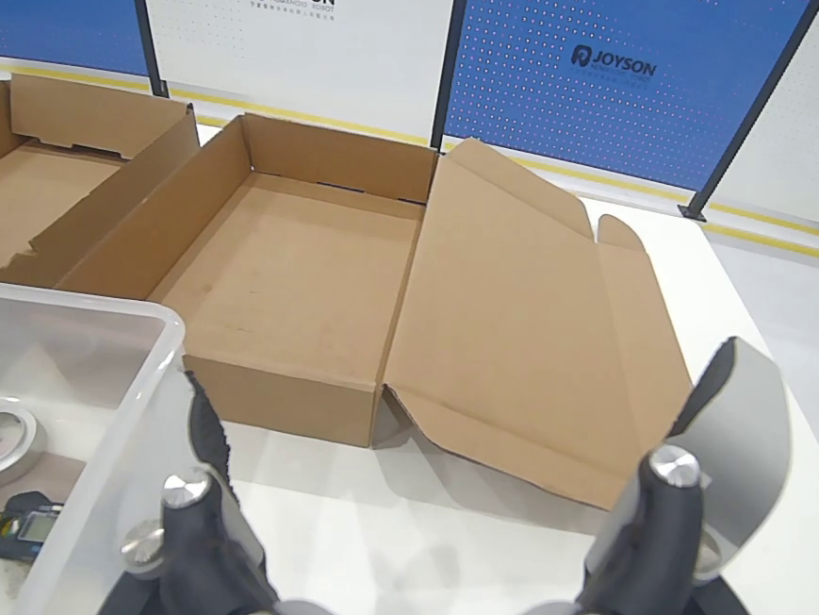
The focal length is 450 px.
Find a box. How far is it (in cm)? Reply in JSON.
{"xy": [330, 270], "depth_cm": 41.7}
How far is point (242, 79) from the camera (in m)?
2.228
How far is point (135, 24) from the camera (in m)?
2.066
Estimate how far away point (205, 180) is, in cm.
41.6
